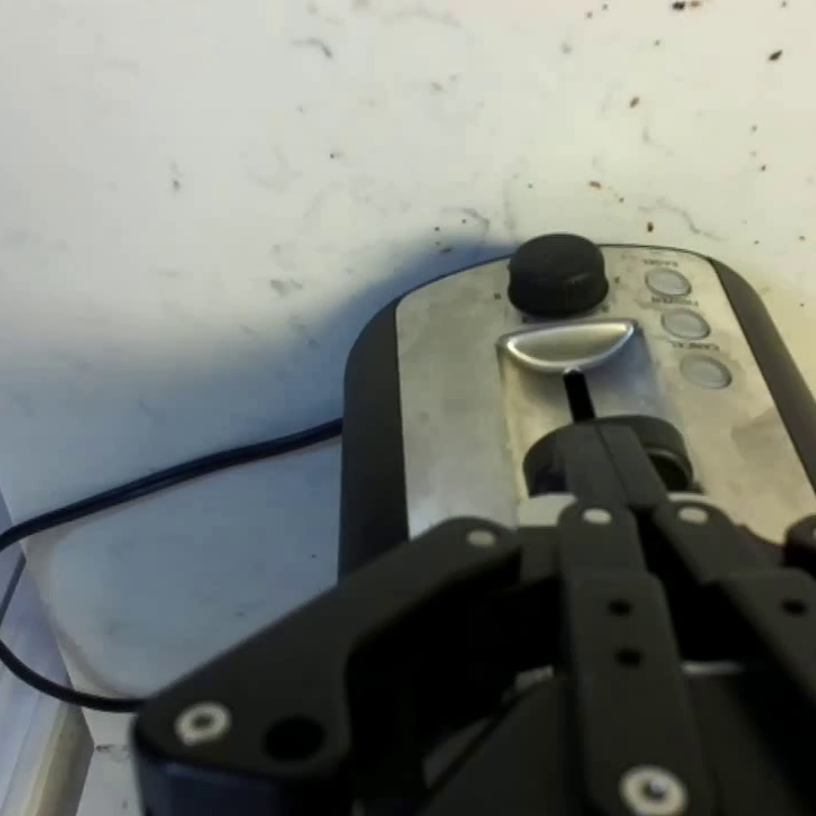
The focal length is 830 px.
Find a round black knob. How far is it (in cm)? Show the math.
Position in the image: (558, 275)
Edges: (509, 276), (606, 276)
Apparent span = 606 - 509 = 97 px
True span ~ 2.7 cm
Depth = focal length * true span / apparent span = 830 * 2.7 / 97 = 23.1 cm
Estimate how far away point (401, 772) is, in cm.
10.8
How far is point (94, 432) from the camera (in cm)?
32.6
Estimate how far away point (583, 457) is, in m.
0.151
